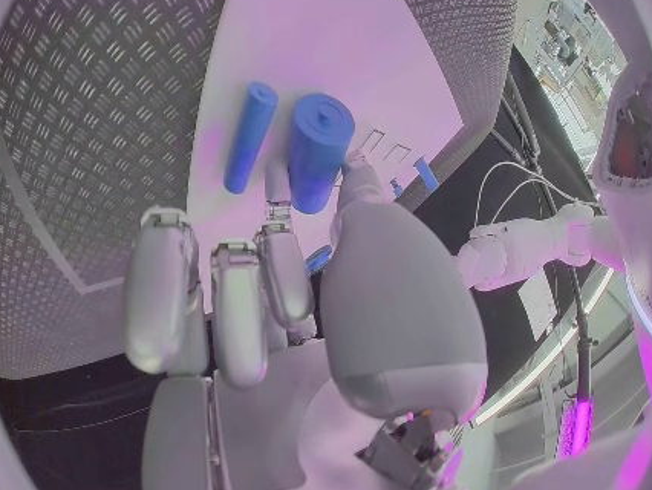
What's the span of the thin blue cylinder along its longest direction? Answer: Roughly 5.0 centimetres
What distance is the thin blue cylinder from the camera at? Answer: Roughly 8.7 centimetres
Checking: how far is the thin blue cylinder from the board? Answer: Roughly 6.6 centimetres
